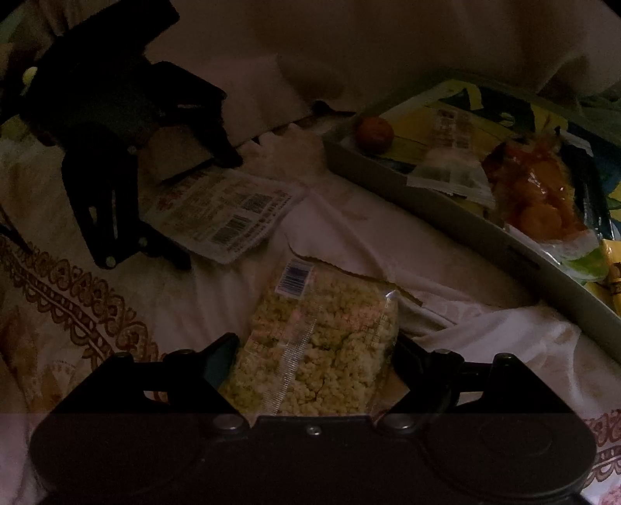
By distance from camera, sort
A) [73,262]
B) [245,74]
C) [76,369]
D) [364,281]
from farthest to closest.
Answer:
[245,74], [73,262], [76,369], [364,281]

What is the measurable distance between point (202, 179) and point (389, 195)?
162 millimetres

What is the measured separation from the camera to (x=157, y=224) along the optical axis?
216 mm

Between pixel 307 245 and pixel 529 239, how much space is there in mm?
146

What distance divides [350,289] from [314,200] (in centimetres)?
10.9

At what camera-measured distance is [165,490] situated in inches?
1.29

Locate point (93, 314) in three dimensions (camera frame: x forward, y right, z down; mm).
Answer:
(181, -177, 37)

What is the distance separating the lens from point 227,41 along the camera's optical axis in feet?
0.937

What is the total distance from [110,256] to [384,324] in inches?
6.55

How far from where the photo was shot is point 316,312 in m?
0.131

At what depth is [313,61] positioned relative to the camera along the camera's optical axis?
31.9cm

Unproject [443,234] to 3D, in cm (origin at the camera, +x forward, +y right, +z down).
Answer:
(19.2, 9.2, -2.4)

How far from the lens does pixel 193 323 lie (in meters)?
0.169

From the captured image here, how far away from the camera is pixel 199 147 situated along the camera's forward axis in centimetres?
24.2

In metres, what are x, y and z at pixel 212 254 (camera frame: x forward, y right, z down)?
(0.189, -0.069, -0.010)

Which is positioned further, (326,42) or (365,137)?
(326,42)

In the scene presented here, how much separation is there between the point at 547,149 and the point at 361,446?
0.247 meters

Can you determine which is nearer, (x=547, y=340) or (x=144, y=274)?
(x=547, y=340)

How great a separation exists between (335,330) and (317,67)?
35.8 centimetres

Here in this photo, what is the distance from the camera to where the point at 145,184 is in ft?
0.803

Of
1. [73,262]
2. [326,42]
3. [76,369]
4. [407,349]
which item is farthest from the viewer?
[326,42]

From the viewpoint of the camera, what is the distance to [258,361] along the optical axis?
12.1cm

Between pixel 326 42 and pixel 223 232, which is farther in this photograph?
pixel 326 42
